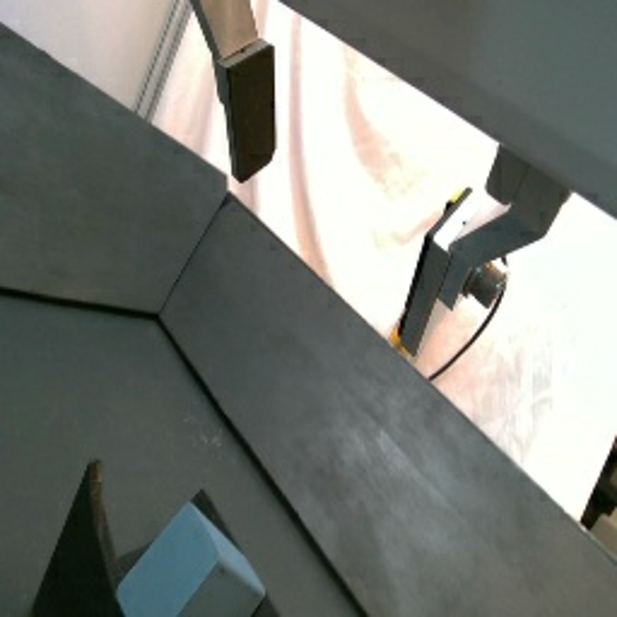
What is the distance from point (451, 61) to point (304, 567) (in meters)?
0.347

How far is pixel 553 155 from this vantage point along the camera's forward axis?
61 mm

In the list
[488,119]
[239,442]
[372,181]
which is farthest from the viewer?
[372,181]

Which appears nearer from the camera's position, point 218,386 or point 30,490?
point 30,490

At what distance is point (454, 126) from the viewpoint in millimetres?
585

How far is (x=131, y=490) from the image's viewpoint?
11.45 inches

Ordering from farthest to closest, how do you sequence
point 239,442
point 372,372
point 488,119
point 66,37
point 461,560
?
point 66,37 → point 372,372 → point 239,442 → point 461,560 → point 488,119

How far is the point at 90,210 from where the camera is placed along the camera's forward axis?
0.437 m

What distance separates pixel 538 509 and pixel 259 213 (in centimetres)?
55.8

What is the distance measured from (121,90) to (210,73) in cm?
21.8

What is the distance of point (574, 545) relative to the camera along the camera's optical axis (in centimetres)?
36.1

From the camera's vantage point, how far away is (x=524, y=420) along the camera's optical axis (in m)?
0.435

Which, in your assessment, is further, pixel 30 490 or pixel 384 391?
pixel 384 391

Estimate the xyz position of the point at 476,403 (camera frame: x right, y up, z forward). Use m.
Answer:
(0.230, -0.091, 0.494)

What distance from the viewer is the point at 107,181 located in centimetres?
45.9

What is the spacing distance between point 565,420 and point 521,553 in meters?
0.128

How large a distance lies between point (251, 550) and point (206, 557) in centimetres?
17.6

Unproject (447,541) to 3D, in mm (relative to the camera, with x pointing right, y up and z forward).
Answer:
(141, -167, 361)

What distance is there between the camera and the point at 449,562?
352 mm

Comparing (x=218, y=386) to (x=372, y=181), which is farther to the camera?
(x=372, y=181)

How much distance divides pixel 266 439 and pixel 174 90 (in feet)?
2.384

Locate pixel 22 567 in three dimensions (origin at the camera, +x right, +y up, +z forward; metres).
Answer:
(-0.156, -0.108, 0.210)

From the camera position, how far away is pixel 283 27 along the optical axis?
739 millimetres
